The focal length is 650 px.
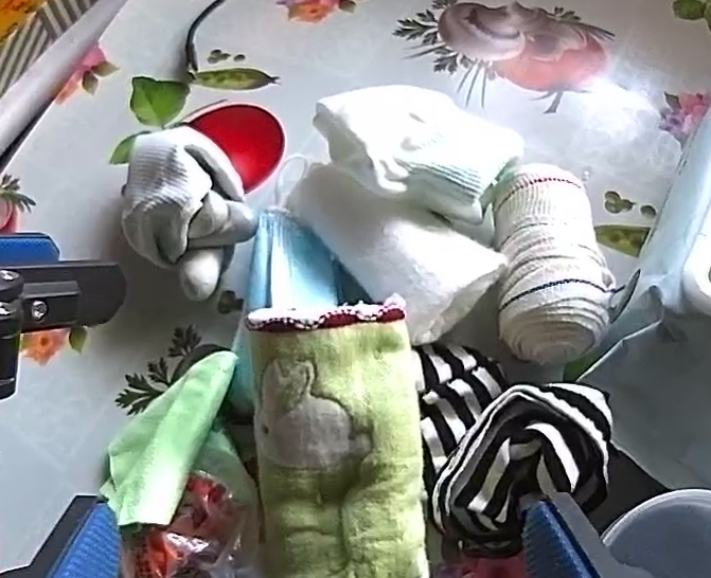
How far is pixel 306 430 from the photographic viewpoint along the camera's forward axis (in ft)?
0.676

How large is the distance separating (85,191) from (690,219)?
1.005ft

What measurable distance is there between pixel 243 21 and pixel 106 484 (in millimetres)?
292

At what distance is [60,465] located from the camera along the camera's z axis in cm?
27.2

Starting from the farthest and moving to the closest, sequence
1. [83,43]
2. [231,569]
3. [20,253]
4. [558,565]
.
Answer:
1. [83,43]
2. [231,569]
3. [20,253]
4. [558,565]

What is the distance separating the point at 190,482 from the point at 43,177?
22.6 cm

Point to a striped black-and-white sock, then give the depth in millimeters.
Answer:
(519, 447), 208 millimeters

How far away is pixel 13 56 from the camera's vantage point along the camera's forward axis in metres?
0.406

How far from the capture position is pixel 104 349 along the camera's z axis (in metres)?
0.297

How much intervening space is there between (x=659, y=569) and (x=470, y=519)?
6.9 cm

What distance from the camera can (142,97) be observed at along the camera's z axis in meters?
0.374

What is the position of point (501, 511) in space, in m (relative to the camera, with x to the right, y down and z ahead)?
(0.051, 0.075, 0.210)

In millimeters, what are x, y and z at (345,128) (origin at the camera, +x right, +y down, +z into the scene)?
(-3, -65, 259)

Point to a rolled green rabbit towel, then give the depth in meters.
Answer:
[336, 470], 0.207 meters

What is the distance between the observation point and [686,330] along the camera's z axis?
0.198m

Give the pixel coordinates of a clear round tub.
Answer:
[700, 564]

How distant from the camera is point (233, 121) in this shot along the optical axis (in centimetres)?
35.1

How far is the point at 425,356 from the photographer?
24.6 cm

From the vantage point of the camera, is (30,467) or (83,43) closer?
(30,467)

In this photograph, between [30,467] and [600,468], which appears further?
[30,467]
